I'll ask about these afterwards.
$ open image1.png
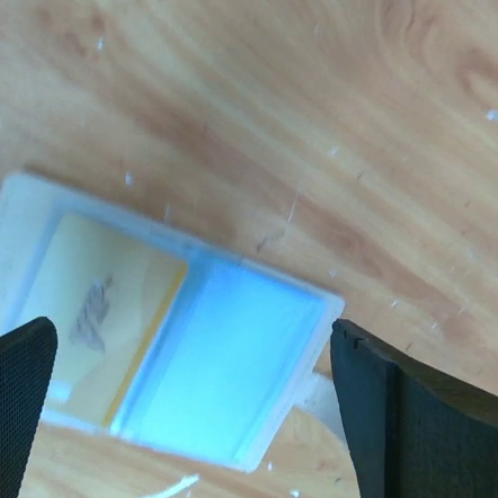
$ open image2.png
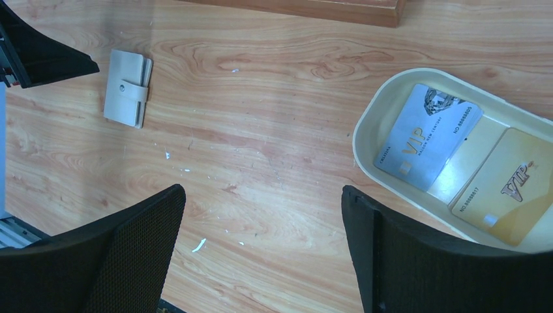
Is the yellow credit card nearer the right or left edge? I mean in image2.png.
right

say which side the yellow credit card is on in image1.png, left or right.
left

